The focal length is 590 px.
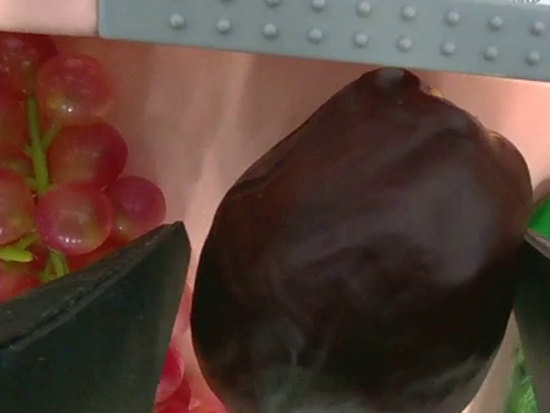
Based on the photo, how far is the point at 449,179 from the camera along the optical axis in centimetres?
11.1

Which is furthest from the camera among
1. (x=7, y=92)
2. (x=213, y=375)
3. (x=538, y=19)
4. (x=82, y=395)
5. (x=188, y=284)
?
(x=188, y=284)

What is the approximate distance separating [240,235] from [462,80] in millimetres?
84

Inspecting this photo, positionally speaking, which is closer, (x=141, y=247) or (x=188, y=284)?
(x=141, y=247)

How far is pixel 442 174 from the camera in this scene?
111 millimetres

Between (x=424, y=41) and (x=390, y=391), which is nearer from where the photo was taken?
(x=424, y=41)

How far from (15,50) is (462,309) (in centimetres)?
12.0

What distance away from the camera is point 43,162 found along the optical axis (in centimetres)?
15.2

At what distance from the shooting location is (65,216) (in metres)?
0.15

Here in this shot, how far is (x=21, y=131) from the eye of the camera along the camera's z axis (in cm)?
14.9

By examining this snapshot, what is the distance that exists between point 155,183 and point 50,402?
0.09 meters

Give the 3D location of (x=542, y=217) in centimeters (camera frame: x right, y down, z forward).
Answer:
(7.9, 0.3, 16.6)

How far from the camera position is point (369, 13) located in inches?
3.11

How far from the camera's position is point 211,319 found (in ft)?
0.40

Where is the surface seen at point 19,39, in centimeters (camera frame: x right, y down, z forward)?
(-6.1, -4.1, 14.8)

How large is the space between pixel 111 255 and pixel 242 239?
0.03 meters

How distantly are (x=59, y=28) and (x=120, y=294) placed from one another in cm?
5.1

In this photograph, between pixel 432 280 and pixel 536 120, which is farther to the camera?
pixel 536 120

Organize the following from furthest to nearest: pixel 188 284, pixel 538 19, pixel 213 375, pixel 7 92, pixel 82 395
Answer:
pixel 188 284, pixel 7 92, pixel 213 375, pixel 82 395, pixel 538 19

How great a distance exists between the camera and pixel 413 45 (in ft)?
0.26

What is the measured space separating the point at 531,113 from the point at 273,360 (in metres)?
0.10

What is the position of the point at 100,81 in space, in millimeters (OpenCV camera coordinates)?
(-42, -31, 149)

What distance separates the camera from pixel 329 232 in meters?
0.11
